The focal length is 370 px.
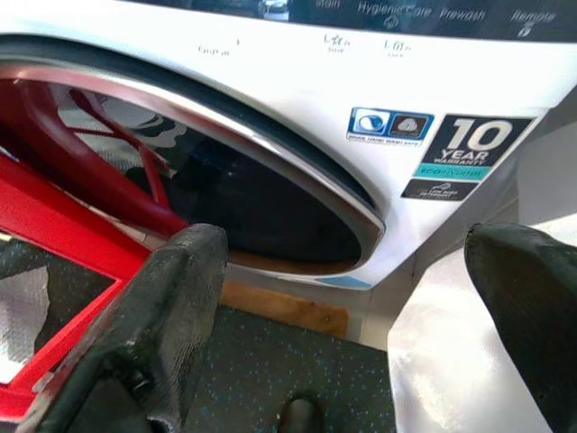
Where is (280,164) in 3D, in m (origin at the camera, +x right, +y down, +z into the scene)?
(-0.006, -0.027, 0.212)

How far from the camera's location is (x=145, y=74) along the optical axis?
182 millimetres

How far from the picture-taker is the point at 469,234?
100mm

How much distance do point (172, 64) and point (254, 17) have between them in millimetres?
50

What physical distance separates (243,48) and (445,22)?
82mm

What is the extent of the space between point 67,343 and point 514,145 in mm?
631

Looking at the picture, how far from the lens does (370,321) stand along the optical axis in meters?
0.84

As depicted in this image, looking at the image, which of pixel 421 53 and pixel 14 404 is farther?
pixel 14 404

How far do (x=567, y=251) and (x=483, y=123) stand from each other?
0.13 m

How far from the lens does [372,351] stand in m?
0.64

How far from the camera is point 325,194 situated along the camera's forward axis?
23.5cm

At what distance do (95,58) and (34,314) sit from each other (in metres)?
0.70

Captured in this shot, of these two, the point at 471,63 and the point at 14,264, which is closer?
the point at 471,63

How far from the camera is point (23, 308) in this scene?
2.272 feet

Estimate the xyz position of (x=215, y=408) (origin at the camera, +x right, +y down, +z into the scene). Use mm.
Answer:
(-129, 338, 612)

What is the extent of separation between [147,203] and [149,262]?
0.52 m

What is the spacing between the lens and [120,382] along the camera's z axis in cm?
6.1

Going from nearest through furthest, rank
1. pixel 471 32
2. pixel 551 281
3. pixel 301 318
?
pixel 551 281 → pixel 471 32 → pixel 301 318

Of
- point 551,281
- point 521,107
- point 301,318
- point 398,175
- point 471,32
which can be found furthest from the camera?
point 301,318

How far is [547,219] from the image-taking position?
19.5 cm

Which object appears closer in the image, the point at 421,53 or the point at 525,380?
the point at 525,380

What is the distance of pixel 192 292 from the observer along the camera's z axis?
0.236 feet

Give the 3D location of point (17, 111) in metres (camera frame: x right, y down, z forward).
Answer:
(-0.245, -0.088, 0.319)
